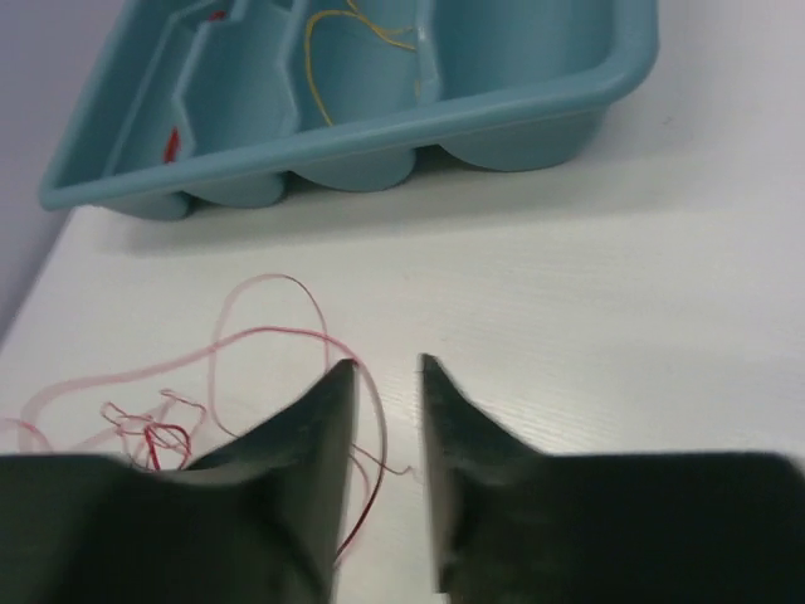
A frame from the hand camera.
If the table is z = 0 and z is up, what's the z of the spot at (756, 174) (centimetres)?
0.0
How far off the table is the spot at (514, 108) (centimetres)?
9.0
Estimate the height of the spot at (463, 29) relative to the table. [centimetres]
4.3
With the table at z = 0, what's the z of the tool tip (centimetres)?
15.2
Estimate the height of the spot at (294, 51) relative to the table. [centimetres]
7.2
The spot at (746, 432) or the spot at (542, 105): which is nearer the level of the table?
spot at (746, 432)
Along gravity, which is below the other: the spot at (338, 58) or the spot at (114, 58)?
spot at (338, 58)
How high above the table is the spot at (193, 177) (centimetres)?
8.8
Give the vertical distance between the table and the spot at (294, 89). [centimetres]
6.3
